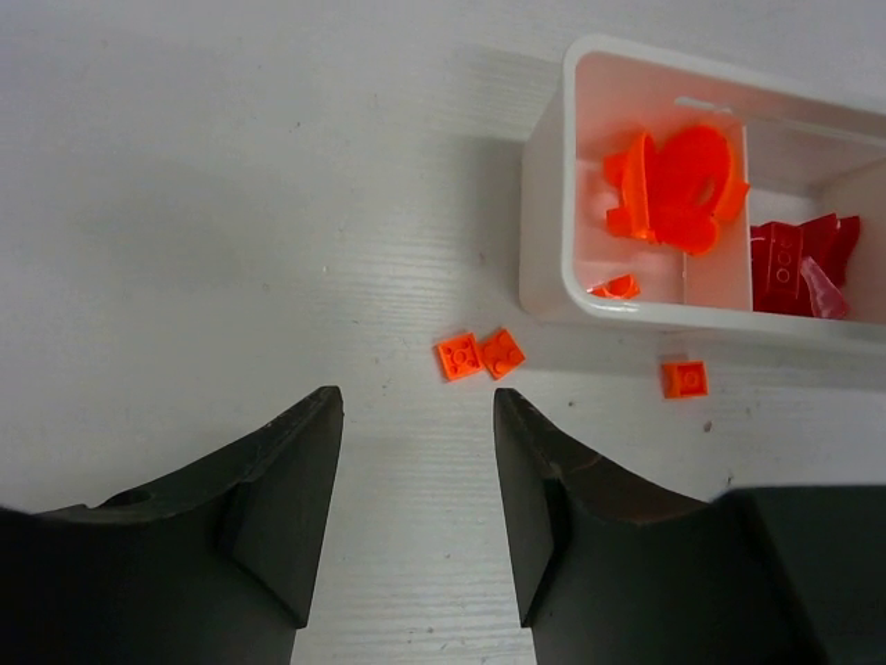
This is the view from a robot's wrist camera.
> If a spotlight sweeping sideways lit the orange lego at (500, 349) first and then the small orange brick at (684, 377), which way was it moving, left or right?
right
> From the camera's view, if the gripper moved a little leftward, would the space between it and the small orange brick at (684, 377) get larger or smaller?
larger
